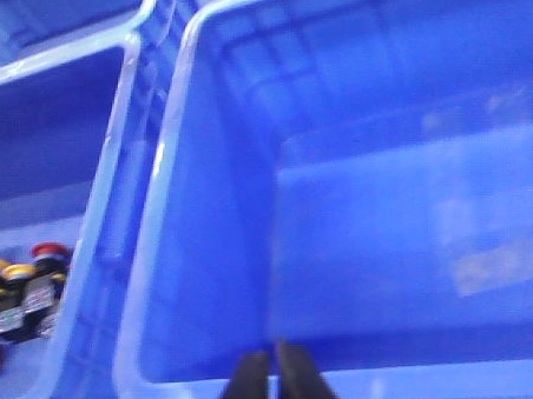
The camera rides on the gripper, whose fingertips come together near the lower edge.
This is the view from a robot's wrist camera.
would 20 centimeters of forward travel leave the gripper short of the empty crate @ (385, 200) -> yes
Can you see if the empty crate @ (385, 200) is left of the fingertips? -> no
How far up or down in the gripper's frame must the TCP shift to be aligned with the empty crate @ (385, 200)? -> down by 7.2 centimeters
